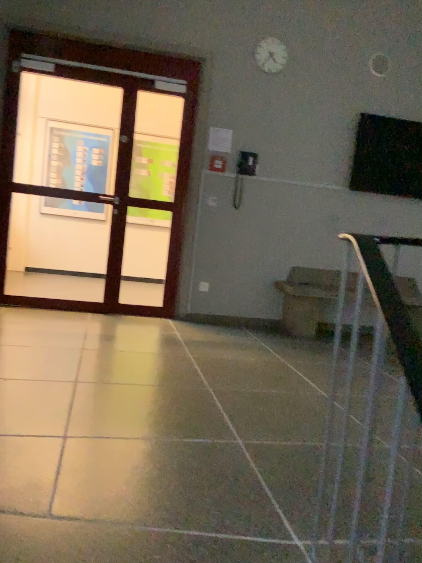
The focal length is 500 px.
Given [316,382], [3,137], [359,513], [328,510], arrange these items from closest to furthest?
[359,513], [328,510], [316,382], [3,137]

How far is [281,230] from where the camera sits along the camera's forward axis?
4.89 metres

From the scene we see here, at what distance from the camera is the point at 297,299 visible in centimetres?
460

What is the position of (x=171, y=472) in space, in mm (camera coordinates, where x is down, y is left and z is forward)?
(678, 139, 1804)

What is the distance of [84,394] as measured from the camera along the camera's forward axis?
2.45 metres

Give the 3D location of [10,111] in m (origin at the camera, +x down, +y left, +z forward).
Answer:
(-1.47, 1.74, 4.32)

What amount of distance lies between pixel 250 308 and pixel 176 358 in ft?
5.57

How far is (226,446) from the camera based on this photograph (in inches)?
81.5

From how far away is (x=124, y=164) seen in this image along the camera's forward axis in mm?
4567

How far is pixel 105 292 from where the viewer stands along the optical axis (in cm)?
469

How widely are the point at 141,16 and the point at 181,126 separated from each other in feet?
3.24

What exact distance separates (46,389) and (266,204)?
301cm

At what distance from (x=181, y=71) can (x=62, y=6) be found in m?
1.13

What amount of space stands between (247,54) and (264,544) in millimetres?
4252

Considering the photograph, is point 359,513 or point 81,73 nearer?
point 359,513

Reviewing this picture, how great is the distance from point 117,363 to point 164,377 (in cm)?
35

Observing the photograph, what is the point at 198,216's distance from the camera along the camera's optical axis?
15.5 ft

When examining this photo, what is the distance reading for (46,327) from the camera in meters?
3.80

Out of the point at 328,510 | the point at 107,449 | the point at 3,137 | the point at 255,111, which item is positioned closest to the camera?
the point at 328,510

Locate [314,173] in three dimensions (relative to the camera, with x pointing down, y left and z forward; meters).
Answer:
(-1.05, -1.00, 4.88)

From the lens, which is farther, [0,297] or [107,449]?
[0,297]

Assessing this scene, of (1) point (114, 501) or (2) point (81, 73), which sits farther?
(2) point (81, 73)

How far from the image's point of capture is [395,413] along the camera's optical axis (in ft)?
4.22
